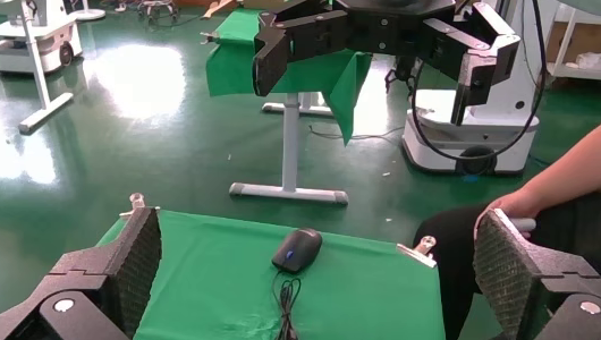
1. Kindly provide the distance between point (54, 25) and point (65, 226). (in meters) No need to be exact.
Roughly 1.9 meters
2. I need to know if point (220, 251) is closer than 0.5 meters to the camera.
No
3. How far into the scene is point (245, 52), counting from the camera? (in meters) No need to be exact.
Roughly 1.7 meters
